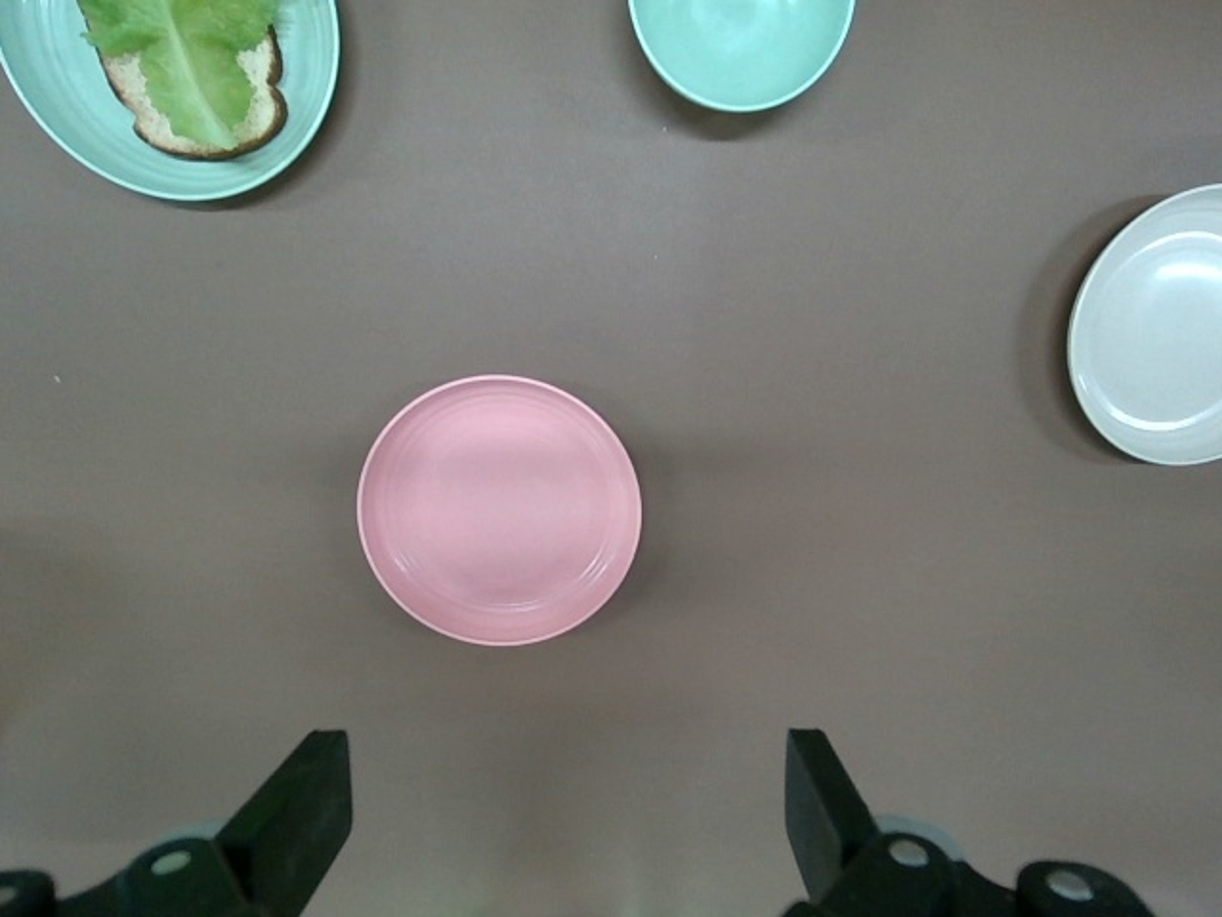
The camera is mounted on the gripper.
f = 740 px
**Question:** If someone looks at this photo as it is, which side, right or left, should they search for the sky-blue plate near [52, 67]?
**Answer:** left

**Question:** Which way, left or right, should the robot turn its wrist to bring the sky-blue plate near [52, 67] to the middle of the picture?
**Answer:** left

